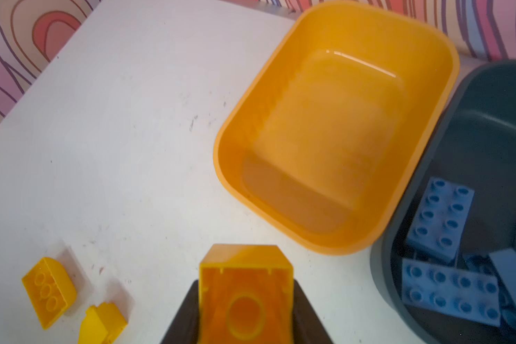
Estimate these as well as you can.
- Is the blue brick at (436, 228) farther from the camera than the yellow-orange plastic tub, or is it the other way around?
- The yellow-orange plastic tub.
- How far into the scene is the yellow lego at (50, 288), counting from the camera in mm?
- About 256 millimetres.
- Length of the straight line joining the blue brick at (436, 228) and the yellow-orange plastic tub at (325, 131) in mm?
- About 137 millimetres.
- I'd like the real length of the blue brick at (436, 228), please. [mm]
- About 66 millimetres.
